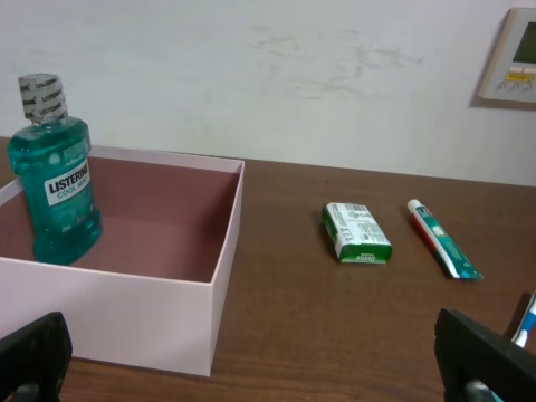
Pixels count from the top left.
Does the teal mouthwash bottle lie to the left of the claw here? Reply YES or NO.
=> YES.
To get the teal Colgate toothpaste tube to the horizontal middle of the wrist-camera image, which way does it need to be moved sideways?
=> left
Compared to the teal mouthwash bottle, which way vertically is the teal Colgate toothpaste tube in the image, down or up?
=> down
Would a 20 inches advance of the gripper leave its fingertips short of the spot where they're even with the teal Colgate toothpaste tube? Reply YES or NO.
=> NO.
